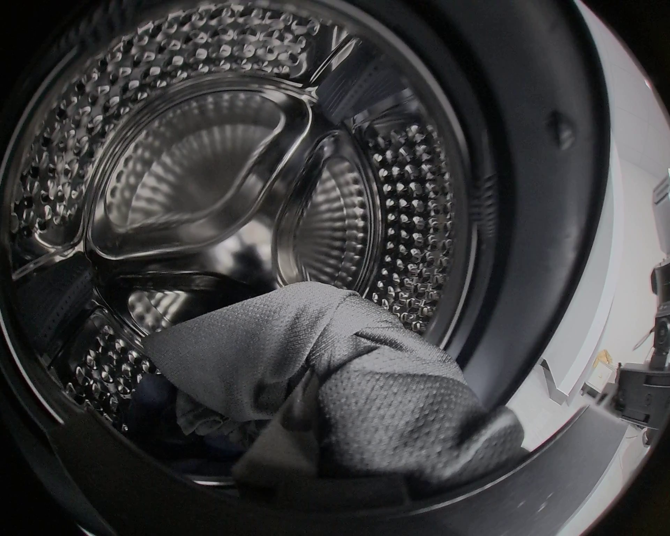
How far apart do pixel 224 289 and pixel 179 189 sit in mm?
148

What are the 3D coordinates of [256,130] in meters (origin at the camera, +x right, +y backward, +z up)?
(-0.106, -0.201, 0.189)

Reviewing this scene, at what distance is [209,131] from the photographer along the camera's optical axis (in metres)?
0.18

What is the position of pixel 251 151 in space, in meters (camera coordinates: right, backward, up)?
(-0.108, -0.202, 0.153)

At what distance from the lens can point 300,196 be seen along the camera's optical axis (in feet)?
0.80

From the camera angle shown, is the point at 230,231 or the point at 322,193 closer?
the point at 230,231

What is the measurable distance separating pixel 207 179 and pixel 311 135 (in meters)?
0.16

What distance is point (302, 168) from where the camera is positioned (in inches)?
9.14

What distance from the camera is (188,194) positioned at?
0.592 ft

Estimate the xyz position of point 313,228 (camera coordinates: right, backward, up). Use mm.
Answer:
(-29, -274, 59)

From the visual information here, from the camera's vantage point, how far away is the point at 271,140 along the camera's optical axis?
0.21 metres

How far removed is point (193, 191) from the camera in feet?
0.60

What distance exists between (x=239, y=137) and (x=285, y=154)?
0.07m

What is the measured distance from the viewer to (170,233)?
0.590 feet

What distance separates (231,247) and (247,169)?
0.10 metres

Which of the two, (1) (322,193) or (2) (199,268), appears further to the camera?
(1) (322,193)

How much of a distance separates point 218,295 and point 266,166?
7.51 inches

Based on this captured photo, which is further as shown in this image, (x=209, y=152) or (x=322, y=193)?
(x=322, y=193)

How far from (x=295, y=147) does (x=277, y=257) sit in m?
0.16

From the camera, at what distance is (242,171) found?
200 mm

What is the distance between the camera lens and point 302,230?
0.26 metres
